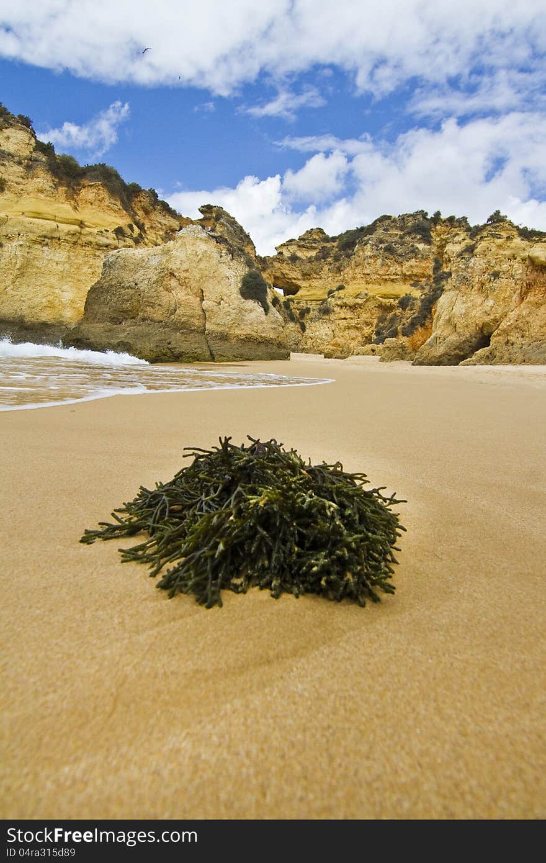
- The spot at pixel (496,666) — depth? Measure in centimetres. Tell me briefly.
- In this image, the depth of the spot at pixel (496,666) is roughly 47.4 cm.
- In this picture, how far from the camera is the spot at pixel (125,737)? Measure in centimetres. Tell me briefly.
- The spot at pixel (125,737) sits 44.8 cm from the camera.
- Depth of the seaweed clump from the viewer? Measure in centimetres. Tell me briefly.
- The seaweed clump sits 52.2 cm from the camera.
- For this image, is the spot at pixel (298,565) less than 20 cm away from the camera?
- No
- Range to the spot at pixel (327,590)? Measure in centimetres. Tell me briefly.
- In this image, the depth of the spot at pixel (327,590) is roughly 50.6 cm.
